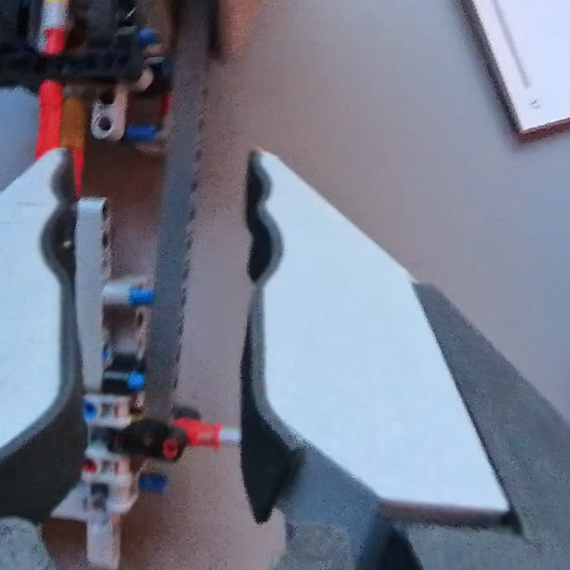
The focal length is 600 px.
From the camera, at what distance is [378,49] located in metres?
0.22

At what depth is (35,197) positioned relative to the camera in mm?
104

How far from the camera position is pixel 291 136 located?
21.5cm

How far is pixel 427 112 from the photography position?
0.22m

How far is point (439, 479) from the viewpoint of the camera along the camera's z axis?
7.4cm
